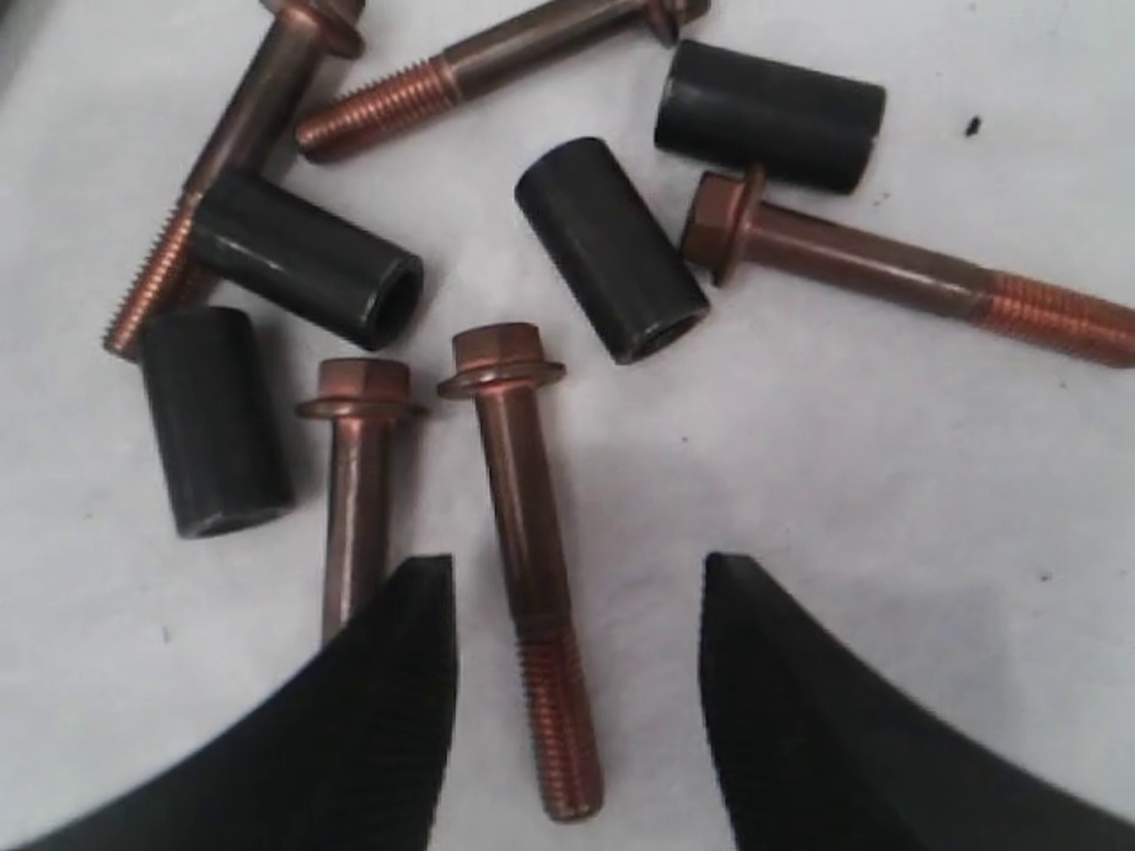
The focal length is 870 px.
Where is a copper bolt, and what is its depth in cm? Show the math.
Pixel: (502, 367)
Edge pixels: (497, 327), (539, 781)
Apparent span = sqrt((539 - 497)^2 + (781 - 327)^2) = 456 px
Physical span: about 7.1 cm
Distance from the camera = focal length * physical span / apparent span = 870 * 7.1 / 456 = 13.5 cm
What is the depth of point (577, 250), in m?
0.137
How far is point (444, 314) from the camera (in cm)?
15.3
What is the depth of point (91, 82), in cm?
16.6
